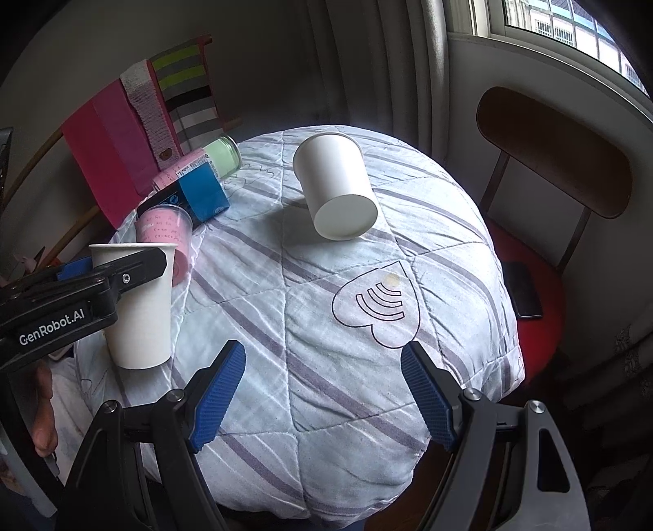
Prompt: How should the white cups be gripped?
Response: Gently, around the sides, without crushing them.

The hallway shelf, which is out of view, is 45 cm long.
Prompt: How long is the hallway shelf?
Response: 45 cm

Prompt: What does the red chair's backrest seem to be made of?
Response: The backrest looks like it is made of brown wood.

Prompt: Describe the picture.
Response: A gripper with blue pads reaches toward a round table covered with a quilted cloth, with several cups on it and chairs nearby.

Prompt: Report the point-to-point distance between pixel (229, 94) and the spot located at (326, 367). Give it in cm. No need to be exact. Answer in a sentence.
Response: That's roughly 139 centimeters.

